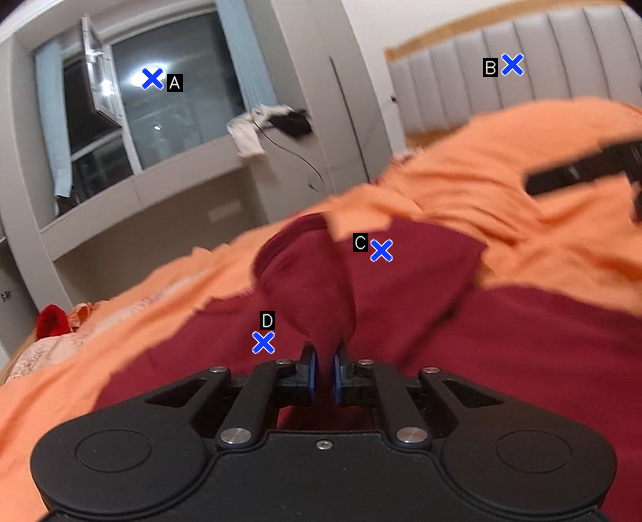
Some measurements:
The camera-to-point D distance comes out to 0.3 m.
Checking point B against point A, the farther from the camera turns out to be point A.
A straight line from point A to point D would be 2.8 m long.
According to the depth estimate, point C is 0.4 m from the camera.
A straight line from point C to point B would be 1.1 m long.
